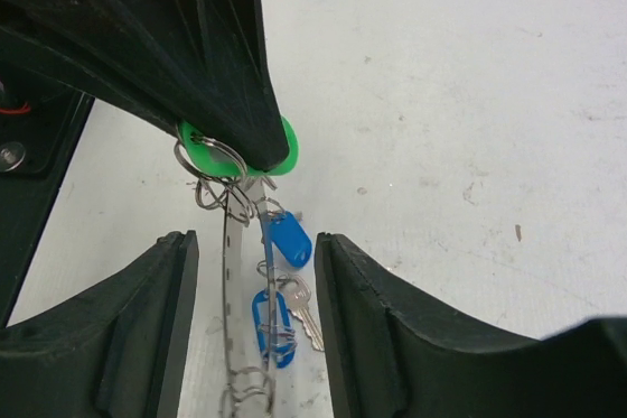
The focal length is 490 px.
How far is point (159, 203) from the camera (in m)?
0.372
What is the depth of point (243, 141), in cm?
13.8
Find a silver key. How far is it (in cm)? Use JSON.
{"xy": [296, 289], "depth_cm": 32.4}
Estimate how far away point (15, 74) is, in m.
0.405
